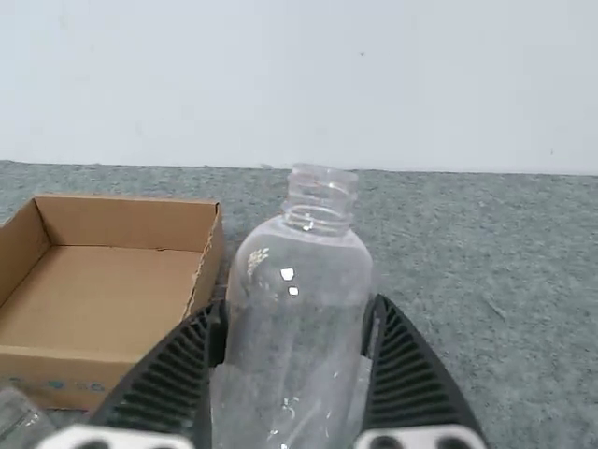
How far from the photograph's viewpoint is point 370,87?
1.477 feet

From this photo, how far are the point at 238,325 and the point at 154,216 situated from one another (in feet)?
0.839

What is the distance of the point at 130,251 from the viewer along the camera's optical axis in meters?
0.374

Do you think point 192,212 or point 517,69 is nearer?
point 192,212

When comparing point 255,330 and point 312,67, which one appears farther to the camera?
point 312,67

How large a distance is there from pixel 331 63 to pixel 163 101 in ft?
0.605

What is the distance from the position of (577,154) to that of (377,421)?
526 mm

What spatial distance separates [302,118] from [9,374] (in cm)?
34.9

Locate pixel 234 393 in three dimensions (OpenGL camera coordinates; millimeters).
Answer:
(-22, -50, -126)

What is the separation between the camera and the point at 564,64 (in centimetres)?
43.5

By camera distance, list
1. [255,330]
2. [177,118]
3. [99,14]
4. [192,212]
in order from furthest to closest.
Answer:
[177,118]
[99,14]
[192,212]
[255,330]

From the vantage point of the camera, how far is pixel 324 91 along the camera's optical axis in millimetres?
452

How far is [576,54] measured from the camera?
42.9 centimetres

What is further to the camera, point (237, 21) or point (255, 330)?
point (237, 21)

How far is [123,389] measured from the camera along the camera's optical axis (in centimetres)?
8.5

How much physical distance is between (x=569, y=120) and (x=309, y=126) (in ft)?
0.951

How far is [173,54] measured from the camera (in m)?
0.431

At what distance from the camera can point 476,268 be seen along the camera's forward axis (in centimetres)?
37.2

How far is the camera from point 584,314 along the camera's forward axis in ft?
1.092

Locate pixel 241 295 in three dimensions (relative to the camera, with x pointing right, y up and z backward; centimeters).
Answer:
(-2.0, -2.1, -12.5)

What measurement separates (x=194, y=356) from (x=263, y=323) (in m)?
0.026

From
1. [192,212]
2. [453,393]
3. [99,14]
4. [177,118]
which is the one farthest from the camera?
[177,118]

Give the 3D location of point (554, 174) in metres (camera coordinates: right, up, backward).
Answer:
(0.298, 0.061, -0.511)
